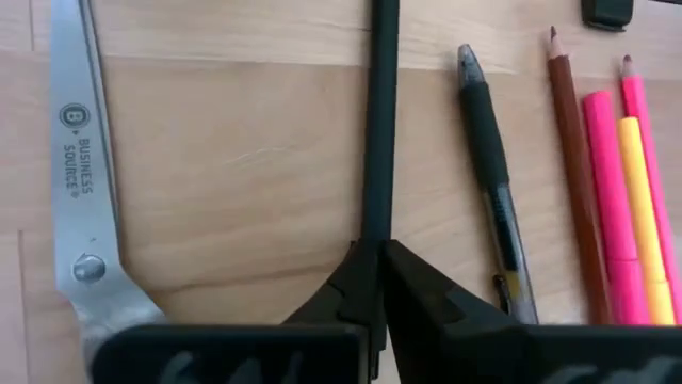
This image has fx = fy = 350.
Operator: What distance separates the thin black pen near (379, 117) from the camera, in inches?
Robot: I'd estimate 4.6 in.
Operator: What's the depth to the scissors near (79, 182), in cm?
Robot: Estimated at 8.5 cm.
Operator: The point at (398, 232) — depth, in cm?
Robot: I'd say 12.1 cm.
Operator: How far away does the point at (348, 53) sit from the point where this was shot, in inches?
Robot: About 4.8 in.
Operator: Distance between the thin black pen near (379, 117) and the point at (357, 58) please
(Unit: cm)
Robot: That's roughly 2.5 cm.
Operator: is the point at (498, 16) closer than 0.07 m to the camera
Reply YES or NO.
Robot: NO
